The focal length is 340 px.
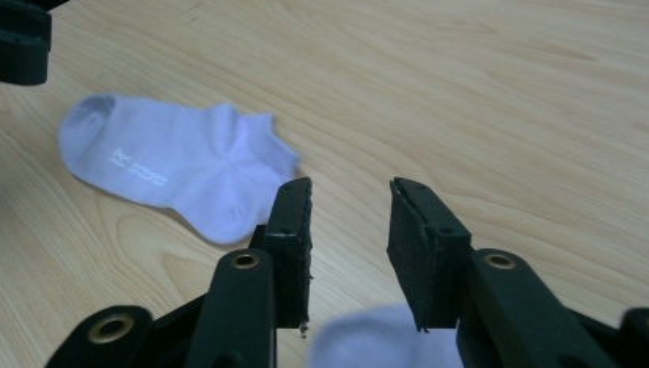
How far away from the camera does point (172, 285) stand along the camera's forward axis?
6.88 inches

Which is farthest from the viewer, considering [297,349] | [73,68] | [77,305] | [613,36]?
[73,68]

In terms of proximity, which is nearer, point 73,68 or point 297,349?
point 297,349

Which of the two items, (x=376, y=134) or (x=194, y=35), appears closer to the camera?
(x=376, y=134)

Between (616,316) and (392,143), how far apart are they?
0.445ft

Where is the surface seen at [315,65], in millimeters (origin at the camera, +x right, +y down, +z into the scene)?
(-7, -94, 269)

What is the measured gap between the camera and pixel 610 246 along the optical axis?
166 millimetres

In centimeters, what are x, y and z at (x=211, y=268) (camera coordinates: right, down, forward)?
(-5.9, 4.4, 17.9)

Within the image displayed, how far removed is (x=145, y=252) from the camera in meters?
0.187

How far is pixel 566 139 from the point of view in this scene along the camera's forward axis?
0.672 ft

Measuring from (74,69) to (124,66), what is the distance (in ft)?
0.157

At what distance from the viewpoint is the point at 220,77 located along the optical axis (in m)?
0.271

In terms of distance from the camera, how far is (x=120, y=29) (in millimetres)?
333

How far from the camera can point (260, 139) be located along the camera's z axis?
8.78 inches

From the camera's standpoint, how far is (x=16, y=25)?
183mm

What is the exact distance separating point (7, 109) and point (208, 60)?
0.166 m

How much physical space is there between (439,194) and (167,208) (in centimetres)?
15.9

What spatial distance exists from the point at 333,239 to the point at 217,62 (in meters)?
0.191

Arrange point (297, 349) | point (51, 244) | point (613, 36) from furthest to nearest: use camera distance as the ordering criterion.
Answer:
1. point (613, 36)
2. point (51, 244)
3. point (297, 349)

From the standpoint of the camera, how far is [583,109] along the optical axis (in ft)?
0.712

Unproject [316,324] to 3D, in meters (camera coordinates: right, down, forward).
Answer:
(-0.004, 0.065, 0.157)

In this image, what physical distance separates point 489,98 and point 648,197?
10.1cm

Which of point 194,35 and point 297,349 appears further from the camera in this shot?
point 194,35
